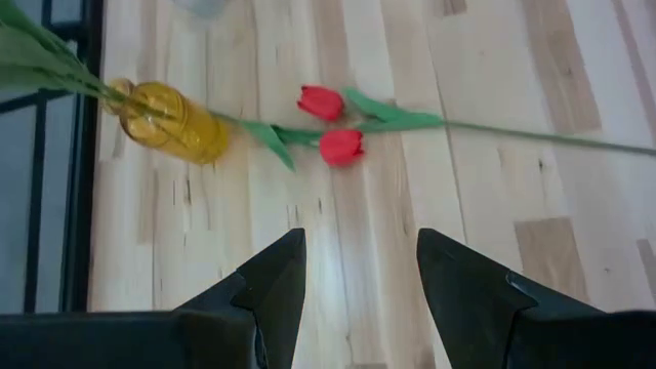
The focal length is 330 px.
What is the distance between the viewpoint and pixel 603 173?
29.1 centimetres

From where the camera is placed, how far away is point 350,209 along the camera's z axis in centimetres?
34.4

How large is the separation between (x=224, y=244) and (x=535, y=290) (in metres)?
0.35

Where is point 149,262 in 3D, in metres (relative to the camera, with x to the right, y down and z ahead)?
(-0.218, 0.090, 0.395)

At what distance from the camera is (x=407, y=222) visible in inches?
12.88

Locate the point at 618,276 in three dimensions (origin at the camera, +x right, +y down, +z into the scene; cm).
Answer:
(24.0, 7.4, 27.5)

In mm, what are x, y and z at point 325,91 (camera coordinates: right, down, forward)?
(-6, -101, 348)

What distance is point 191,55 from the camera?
0.44m

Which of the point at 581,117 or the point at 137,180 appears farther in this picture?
the point at 137,180

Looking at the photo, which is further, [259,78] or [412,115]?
[259,78]

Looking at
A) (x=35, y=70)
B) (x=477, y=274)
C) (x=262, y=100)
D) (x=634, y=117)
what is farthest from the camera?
(x=262, y=100)

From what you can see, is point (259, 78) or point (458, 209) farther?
point (259, 78)

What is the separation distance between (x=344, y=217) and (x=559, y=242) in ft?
0.64

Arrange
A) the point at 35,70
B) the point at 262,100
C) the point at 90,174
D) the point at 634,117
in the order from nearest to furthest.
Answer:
the point at 35,70 < the point at 634,117 < the point at 262,100 < the point at 90,174

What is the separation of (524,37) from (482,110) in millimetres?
86

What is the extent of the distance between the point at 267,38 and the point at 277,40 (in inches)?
0.59

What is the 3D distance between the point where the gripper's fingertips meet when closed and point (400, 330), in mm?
237

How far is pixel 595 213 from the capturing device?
287 mm

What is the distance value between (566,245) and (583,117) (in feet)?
0.39

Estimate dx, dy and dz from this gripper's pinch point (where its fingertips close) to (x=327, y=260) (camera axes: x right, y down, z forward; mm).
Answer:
(-14, 56, 231)

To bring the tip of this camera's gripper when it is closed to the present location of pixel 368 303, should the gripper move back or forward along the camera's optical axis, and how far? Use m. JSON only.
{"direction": "forward", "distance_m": 0.213}

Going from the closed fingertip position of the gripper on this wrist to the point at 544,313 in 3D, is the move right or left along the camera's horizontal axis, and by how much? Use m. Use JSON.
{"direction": "right", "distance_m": 0.026}

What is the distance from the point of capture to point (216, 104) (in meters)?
0.41

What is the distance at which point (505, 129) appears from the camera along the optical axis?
319mm

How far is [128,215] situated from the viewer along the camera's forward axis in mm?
415

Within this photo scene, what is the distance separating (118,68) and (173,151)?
8.85 inches

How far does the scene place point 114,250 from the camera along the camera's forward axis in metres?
0.41
